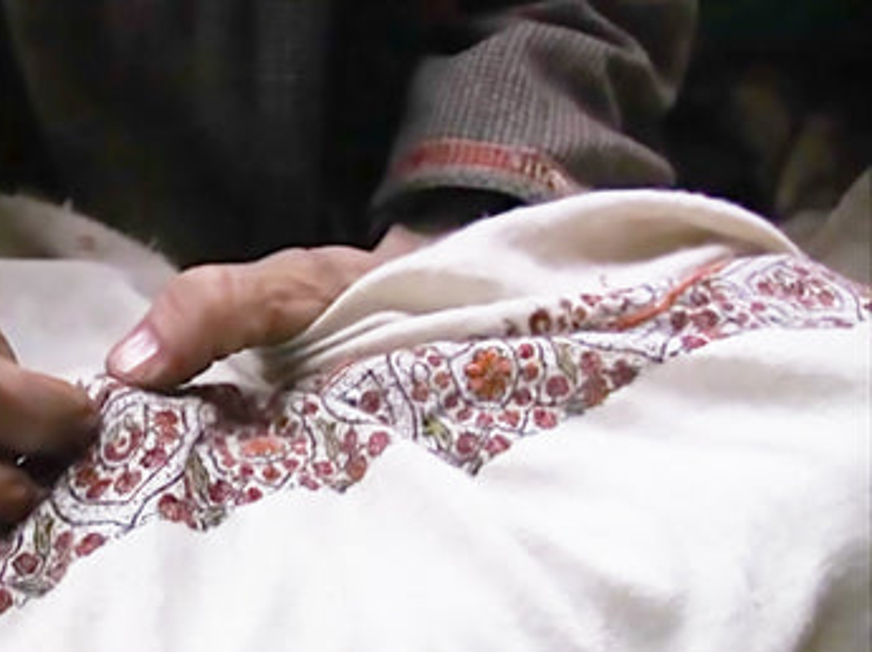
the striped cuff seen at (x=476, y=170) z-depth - 90.7 cm
